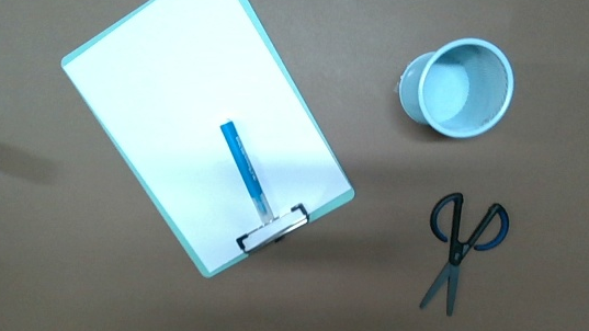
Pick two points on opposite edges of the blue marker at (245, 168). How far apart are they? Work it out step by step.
Physical size ≈ 12.8 cm
Edges: (226, 123), (269, 222)
Apparent size = √((269 − 226)² + (222 − 123)²) = 108 px
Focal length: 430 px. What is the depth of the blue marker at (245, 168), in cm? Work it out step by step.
Distance from the camera = focal length × physical size / apparent size = 430 × 12.8 / 108 = 51.0 cm
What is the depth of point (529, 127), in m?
0.499
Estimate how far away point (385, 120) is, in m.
0.498
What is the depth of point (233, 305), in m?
0.558
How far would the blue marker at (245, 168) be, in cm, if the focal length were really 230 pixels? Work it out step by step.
Distance from the camera = focal length × physical size / apparent size = 230 × 12.8 / 108 = 27.3 cm
